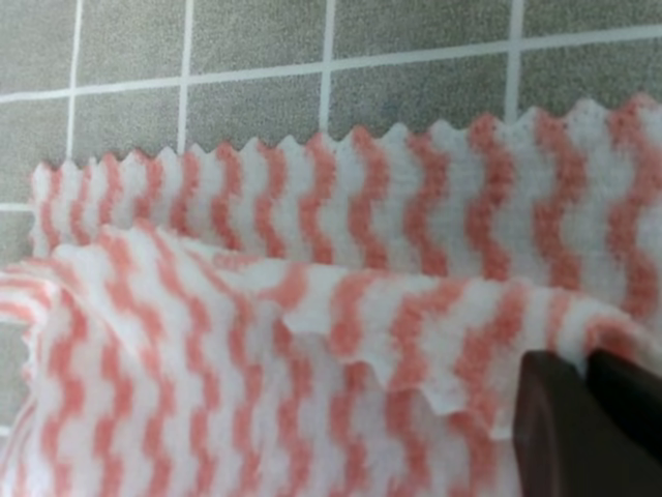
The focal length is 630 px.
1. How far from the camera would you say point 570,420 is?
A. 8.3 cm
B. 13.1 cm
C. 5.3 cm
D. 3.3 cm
A
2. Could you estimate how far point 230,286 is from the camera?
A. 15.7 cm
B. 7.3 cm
A
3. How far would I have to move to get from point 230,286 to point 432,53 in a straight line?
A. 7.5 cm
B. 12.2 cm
A
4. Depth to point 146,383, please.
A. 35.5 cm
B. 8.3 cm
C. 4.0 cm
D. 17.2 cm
D
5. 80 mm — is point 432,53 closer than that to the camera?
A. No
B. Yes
A
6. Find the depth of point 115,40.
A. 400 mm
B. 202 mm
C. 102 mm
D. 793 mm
B
